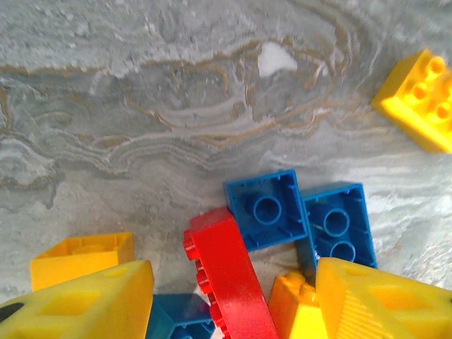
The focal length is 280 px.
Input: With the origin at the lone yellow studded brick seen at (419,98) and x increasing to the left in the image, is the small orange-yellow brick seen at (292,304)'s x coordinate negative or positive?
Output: positive
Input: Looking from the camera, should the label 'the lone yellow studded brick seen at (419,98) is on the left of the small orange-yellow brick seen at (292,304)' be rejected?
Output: yes
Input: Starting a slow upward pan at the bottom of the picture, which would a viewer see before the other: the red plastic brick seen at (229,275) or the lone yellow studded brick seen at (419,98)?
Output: the red plastic brick
